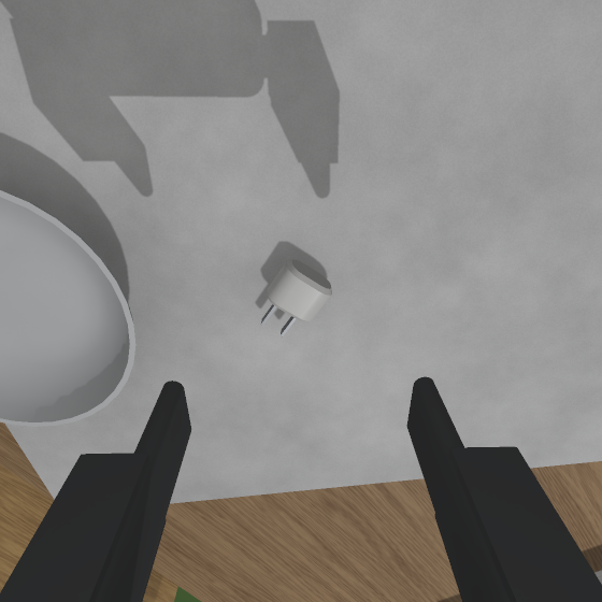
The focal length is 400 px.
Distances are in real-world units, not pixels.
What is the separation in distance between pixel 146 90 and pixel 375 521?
0.327 metres

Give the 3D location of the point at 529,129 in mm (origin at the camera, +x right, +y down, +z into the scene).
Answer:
(106, -80, 187)

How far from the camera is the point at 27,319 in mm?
232

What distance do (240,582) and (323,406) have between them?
21.3 centimetres

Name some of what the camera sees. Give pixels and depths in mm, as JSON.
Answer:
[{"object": "bowl", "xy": [57, 320], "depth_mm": 232}, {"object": "charger", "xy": [298, 292], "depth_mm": 204}]

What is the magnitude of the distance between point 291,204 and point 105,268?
94mm

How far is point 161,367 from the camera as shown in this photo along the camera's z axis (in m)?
0.251

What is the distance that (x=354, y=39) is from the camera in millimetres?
172

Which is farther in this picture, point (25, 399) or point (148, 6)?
point (25, 399)

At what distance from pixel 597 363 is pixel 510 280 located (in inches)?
3.38

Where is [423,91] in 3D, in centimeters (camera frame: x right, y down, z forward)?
(5.5, -9.4, 18.1)

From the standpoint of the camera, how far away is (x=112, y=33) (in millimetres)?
172

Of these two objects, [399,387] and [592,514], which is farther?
[592,514]

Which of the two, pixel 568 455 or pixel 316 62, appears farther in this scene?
pixel 568 455

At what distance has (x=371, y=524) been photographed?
12.51 inches

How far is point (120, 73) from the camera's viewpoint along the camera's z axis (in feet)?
0.587

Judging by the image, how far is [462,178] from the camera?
7.77 inches

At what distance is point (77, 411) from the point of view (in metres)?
0.228
